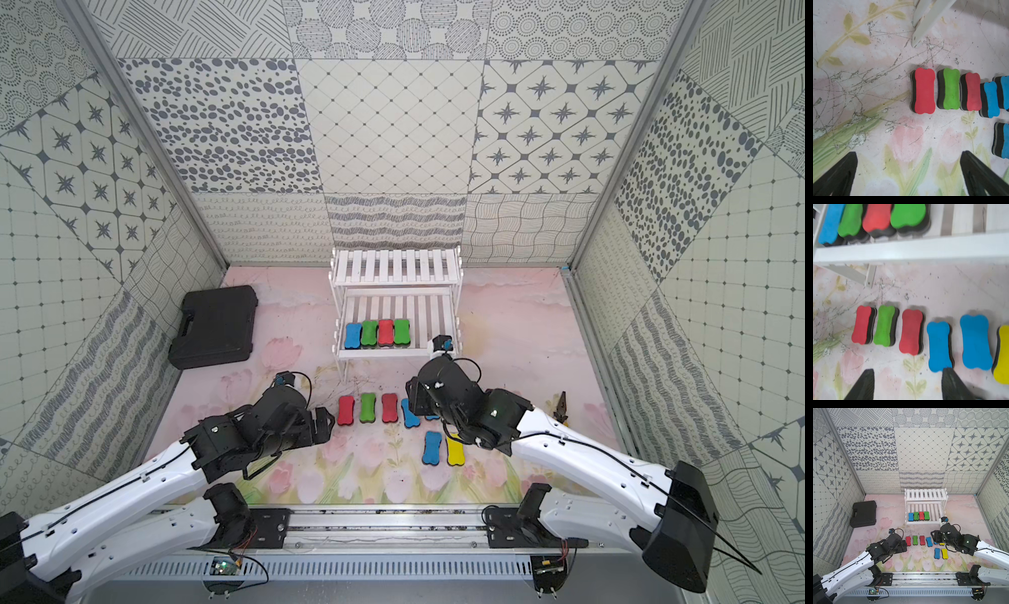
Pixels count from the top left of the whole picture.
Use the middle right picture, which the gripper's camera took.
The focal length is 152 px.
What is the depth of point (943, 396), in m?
0.096
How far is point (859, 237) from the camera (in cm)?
18.8
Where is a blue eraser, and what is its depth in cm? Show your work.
Position in the image: (939, 346)
Edge pixels: (929, 347), (951, 346)
Apparent span = sqrt((951 - 929)^2 + (347 - 346)^2) = 22 px
Actual span: about 3.3 cm
Depth = focal length * actual span / apparent span = 152 * 3.3 / 22 = 22.8 cm
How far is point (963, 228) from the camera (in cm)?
14.5
